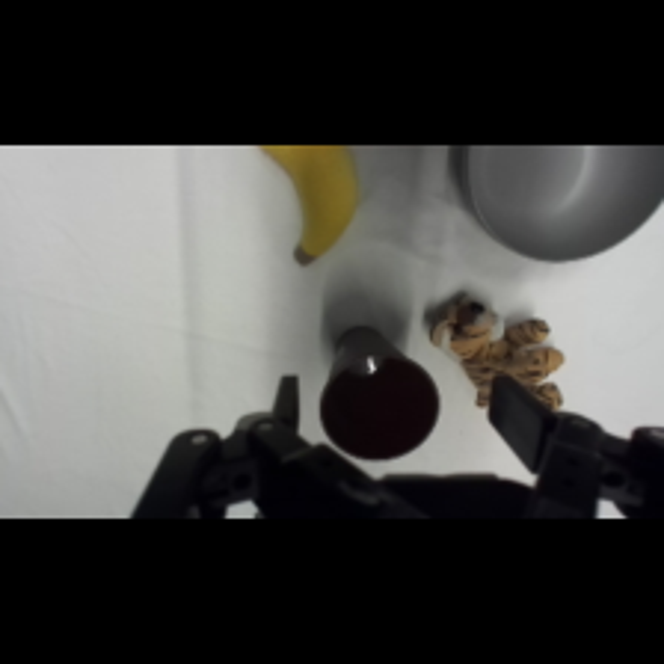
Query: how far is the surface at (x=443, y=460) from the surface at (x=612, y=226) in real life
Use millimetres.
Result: Around 304 millimetres.
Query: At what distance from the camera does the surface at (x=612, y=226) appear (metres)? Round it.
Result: Around 0.32 metres.
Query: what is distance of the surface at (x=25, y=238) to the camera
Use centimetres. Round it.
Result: Around 36 centimetres.
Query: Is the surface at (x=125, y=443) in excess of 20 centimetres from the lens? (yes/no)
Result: Yes.
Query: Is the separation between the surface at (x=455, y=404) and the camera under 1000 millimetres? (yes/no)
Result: Yes.
